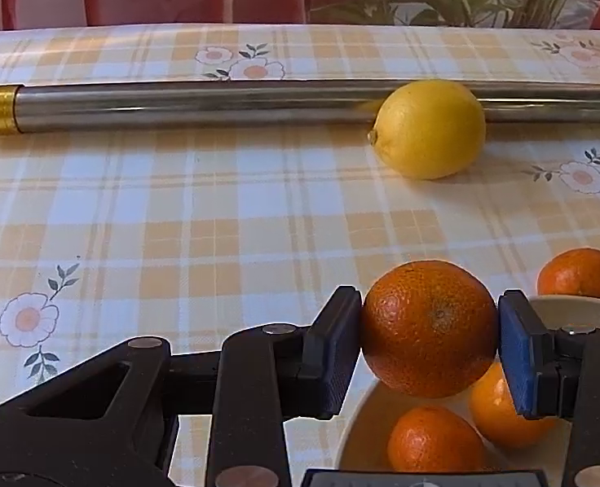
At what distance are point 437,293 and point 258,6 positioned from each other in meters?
0.695

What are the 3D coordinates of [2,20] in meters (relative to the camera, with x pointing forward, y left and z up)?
(0.751, 0.437, 0.290)

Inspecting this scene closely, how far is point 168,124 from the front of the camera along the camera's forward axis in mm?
360

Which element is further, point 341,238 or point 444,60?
point 444,60

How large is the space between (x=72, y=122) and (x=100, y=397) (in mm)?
296

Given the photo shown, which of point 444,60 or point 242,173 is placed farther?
point 444,60

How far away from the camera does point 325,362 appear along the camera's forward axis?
10.8cm

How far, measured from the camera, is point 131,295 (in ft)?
0.936

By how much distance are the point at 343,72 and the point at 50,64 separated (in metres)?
0.220

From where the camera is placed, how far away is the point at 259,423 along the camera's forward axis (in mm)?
80

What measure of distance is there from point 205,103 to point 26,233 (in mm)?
130

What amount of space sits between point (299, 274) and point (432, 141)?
99mm

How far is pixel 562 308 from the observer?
9.84 inches

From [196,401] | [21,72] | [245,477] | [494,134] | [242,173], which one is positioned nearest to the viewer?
[245,477]

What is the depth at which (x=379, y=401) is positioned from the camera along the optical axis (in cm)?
22.2

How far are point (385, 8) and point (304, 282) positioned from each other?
582 mm

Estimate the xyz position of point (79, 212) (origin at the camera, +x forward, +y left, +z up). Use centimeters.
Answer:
(31.9, 12.1, 1.4)

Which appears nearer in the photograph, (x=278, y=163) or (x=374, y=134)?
(x=374, y=134)

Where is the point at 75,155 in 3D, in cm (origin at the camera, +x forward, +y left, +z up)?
(34.8, 13.7, 4.8)

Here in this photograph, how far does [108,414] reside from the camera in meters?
0.080

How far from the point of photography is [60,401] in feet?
0.284

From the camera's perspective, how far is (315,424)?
24.4 cm

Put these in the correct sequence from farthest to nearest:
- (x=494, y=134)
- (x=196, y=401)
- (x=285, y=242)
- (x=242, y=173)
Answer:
(x=494, y=134) > (x=242, y=173) > (x=285, y=242) > (x=196, y=401)
